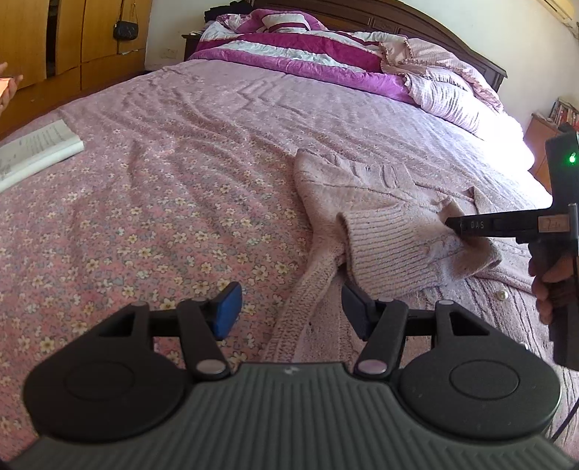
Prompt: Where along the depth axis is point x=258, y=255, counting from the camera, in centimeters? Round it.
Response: 21 centimeters

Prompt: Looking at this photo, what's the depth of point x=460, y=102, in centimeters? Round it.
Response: 100 centimeters

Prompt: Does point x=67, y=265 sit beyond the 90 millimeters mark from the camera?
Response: yes

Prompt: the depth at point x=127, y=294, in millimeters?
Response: 159 millimeters

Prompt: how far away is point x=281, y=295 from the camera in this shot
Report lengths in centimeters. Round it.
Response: 19 centimeters

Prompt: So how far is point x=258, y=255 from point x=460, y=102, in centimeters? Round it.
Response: 131 centimeters

